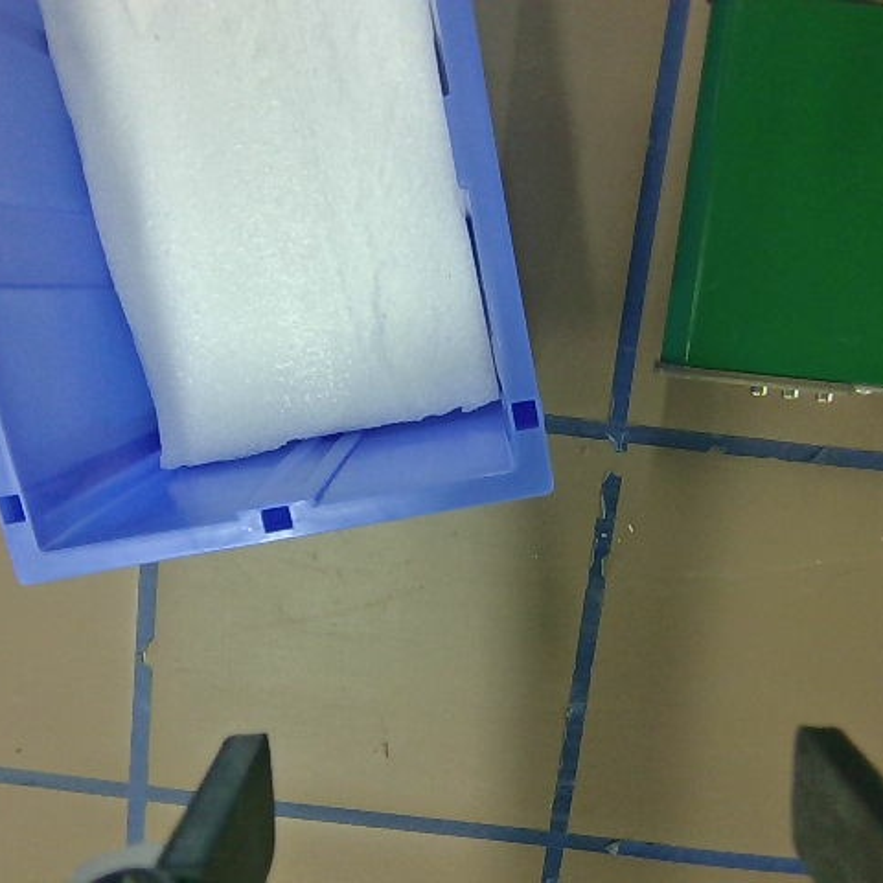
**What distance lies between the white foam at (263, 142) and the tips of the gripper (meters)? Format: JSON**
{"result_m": 0.318}

